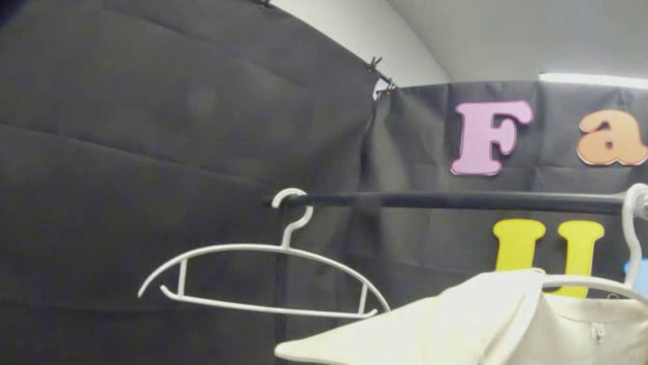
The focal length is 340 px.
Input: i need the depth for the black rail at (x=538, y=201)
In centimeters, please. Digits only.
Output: 25.2
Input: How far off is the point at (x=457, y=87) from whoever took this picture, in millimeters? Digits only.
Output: 1204
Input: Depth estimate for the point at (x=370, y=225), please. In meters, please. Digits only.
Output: 1.093
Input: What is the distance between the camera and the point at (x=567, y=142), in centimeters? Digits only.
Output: 84.9
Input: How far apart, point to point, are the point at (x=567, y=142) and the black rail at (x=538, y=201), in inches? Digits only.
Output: 33.3
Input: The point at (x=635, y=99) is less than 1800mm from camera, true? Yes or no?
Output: yes
